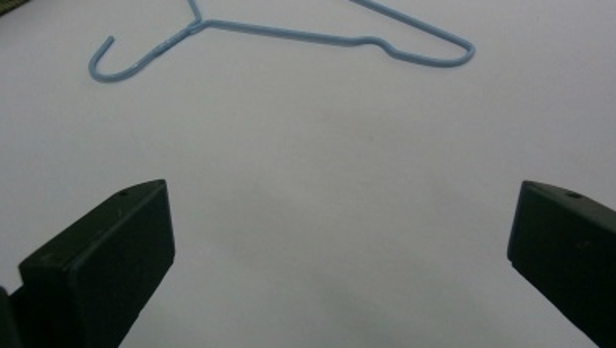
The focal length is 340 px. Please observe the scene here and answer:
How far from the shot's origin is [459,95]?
230 millimetres

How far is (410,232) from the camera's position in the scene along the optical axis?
18.3cm

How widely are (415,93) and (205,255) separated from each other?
0.170m

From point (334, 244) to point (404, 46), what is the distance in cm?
16.6

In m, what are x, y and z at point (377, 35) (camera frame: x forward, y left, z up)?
(0.269, -0.054, 0.109)

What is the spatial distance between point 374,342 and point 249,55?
0.219m

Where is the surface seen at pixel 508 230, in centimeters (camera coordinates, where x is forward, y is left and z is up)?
(17.9, -10.5, -3.0)

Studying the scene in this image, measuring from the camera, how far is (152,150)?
22.8cm

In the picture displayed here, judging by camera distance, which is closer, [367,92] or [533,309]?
[533,309]

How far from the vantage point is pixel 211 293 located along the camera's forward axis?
0.573 ft

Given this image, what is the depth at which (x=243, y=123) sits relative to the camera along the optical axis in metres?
0.234

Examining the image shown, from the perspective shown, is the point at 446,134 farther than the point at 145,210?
Yes

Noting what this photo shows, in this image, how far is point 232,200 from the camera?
203 millimetres

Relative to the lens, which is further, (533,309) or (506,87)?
(506,87)

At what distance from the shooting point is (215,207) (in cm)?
20.2

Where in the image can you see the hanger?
(200, 21)

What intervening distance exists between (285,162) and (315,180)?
2.3 cm

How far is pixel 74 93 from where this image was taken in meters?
0.265
